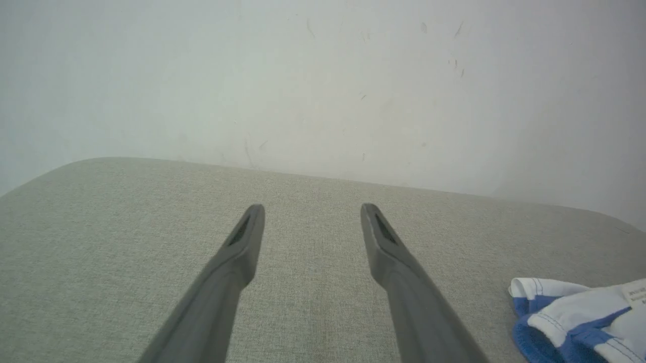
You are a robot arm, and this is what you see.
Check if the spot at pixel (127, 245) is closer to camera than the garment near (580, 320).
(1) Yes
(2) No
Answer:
(2) No
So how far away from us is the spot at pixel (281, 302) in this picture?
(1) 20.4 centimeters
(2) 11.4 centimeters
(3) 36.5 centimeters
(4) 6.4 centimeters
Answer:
(1) 20.4 centimeters
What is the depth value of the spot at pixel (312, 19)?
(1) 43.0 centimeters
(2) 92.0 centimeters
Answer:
(1) 43.0 centimeters
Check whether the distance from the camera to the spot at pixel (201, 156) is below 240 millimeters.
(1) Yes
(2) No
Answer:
(2) No
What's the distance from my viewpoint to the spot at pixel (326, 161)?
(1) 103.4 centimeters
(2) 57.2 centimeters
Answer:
(2) 57.2 centimeters
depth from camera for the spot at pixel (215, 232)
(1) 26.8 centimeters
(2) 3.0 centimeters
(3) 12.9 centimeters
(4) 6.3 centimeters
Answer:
(1) 26.8 centimeters
